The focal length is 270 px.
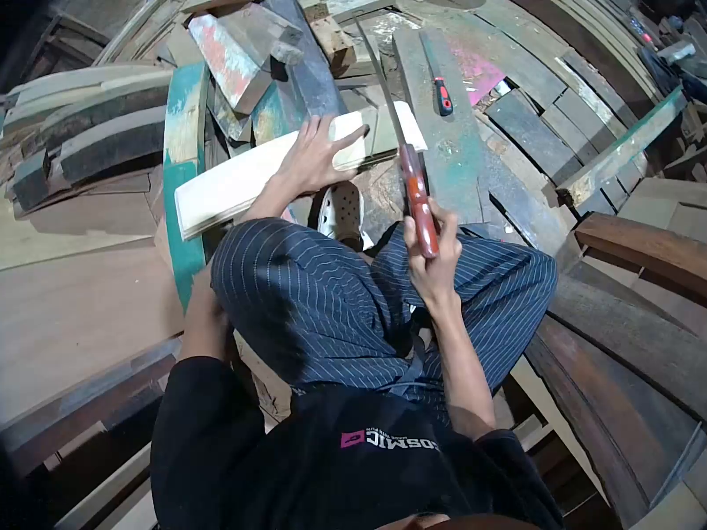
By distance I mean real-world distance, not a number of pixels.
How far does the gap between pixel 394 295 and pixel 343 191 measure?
0.243 m

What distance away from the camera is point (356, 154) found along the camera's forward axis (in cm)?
42.4

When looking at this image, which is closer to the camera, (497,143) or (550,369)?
(550,369)

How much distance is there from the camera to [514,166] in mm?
574

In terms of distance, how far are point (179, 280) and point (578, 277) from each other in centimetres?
95.5

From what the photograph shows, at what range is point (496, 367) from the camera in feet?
1.435

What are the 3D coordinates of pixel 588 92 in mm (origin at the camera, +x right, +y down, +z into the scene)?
(739, -565, 483)

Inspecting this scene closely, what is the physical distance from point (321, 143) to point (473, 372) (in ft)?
1.354

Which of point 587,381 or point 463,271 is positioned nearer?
point 587,381

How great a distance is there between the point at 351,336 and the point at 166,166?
1.901ft

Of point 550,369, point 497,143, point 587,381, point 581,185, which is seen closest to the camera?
point 587,381

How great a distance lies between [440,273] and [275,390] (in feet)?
2.026

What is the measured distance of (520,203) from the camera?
1.879 ft

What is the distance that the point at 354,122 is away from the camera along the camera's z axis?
16.35 inches

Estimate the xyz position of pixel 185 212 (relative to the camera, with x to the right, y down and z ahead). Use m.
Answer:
(-0.313, -0.095, 0.428)

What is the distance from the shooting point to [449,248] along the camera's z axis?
30.0 cm

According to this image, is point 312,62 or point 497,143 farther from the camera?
point 497,143

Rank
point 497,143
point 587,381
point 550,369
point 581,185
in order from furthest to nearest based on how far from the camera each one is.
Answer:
1. point 497,143
2. point 581,185
3. point 550,369
4. point 587,381

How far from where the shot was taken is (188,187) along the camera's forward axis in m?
0.417

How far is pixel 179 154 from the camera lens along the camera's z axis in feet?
1.688

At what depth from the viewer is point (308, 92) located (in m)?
0.476

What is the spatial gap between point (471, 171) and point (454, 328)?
1.156 feet

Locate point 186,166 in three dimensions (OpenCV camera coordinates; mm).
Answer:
(-395, -225, 519)
